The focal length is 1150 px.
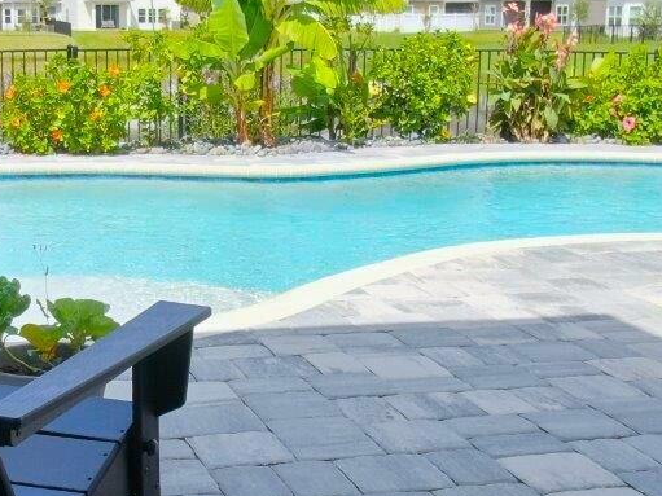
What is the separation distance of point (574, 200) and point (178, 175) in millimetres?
3949

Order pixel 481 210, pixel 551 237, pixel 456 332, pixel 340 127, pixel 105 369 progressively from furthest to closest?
1. pixel 340 127
2. pixel 481 210
3. pixel 551 237
4. pixel 456 332
5. pixel 105 369

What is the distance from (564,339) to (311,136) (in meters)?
8.68

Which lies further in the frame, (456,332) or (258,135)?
(258,135)

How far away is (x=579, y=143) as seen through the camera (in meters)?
14.1

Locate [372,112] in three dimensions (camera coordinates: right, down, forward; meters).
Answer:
(0.46, -1.57, 13.55)

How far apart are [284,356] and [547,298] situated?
1.76 metres

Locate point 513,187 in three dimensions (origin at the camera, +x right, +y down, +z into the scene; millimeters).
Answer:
(1872, -625, 12323)

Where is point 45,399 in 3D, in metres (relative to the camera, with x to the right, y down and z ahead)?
(-0.52, 0.28, 2.05)

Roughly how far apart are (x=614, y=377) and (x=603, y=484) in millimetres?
1142

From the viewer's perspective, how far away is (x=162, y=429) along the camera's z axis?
3725 millimetres

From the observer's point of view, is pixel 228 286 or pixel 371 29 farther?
pixel 371 29

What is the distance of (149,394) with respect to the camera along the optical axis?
2575 mm

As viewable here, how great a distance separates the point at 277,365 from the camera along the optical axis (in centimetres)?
450

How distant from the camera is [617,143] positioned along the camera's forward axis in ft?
46.5

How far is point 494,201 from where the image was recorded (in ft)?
38.3

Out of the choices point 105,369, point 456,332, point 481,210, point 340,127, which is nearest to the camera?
point 105,369

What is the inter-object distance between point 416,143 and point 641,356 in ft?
30.2

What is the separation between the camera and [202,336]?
4877mm

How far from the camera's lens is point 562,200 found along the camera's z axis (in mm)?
11832

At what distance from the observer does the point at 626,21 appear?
58660 millimetres

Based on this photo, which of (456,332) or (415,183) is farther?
(415,183)

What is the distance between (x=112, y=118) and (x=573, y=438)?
9167 millimetres
